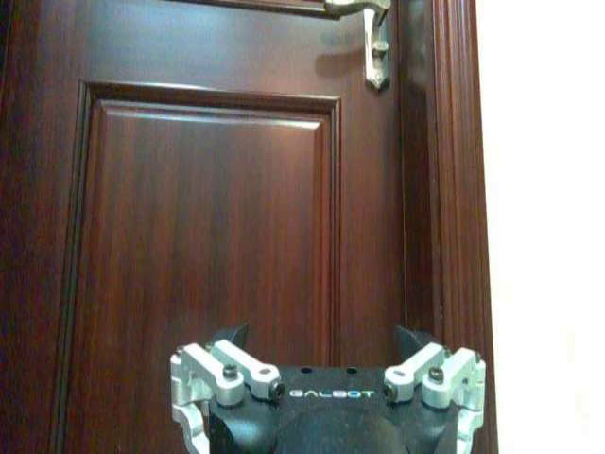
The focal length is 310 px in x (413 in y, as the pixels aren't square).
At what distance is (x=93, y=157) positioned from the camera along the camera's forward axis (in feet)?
1.651

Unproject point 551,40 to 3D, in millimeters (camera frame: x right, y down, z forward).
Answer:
(400, -235, 507)

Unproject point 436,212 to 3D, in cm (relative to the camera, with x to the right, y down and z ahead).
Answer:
(18.9, -2.0, 45.6)

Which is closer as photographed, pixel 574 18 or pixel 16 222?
pixel 16 222

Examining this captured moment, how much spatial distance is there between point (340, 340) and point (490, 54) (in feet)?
1.393

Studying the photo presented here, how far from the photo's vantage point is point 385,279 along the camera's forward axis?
0.537 metres

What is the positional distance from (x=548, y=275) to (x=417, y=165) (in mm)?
231

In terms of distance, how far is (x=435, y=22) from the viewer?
1.584 feet

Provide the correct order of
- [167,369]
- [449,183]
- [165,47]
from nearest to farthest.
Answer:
[449,183], [167,369], [165,47]

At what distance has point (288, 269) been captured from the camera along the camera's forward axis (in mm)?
524

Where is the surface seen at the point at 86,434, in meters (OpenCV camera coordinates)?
(-0.341, 0.234, 0.465)

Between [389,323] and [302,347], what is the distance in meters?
0.153

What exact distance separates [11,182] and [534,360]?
82.6 cm

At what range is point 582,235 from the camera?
479 mm

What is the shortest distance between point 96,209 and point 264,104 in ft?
1.006

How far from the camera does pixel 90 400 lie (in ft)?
1.540

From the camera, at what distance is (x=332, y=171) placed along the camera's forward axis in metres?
0.549

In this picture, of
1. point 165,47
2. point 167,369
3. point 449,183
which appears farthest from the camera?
point 165,47

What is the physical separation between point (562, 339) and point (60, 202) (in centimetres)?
79.4

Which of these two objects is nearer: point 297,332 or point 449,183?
point 449,183

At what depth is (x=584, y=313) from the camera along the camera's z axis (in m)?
0.466

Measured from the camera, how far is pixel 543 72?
49.9 centimetres
